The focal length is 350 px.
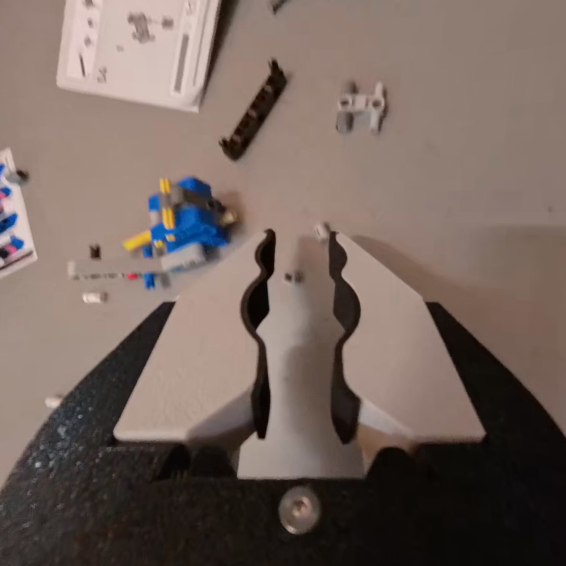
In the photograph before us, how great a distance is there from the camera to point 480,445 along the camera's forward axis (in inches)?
2.42

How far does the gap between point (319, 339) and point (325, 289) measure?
0.025 meters

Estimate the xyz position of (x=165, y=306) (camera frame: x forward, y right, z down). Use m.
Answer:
(0.097, -0.031, 0.006)

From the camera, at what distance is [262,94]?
18.3 centimetres

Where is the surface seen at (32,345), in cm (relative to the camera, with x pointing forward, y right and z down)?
(21.1, -14.3, 3.5)

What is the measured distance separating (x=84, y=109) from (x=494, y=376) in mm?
259

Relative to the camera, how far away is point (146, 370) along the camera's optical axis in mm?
78

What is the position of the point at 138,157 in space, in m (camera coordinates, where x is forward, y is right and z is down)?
(0.207, -0.084, -0.074)

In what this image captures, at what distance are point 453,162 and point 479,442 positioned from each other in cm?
14.2

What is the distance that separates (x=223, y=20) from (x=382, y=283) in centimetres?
19.7

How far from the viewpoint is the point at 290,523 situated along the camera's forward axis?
51 millimetres

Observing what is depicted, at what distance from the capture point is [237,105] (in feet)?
0.639

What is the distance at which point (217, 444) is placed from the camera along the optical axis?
0.068 m

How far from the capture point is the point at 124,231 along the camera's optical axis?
204mm

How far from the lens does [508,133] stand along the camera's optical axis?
0.157m

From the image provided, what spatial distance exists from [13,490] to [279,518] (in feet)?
0.143

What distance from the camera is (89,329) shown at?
7.99 inches
